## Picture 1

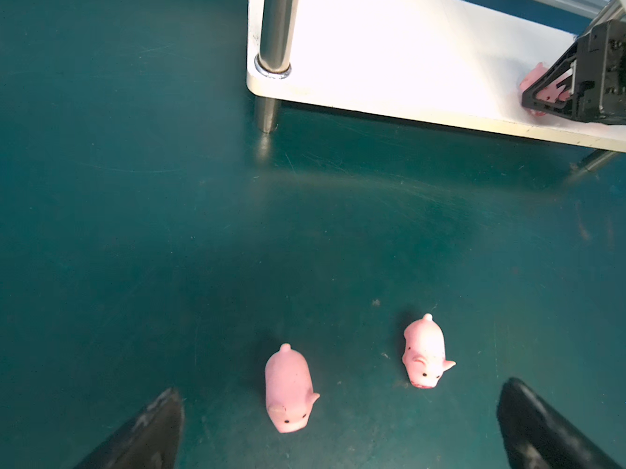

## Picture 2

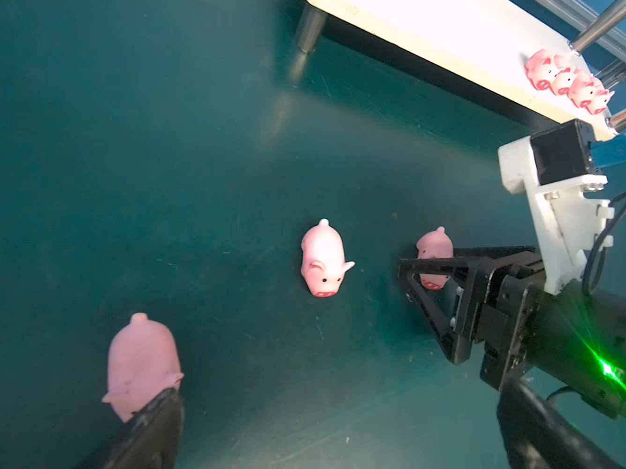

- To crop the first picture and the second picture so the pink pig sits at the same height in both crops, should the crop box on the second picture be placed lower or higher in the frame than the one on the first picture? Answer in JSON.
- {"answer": "higher"}
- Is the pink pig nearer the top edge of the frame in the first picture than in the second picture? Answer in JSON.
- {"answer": "no"}
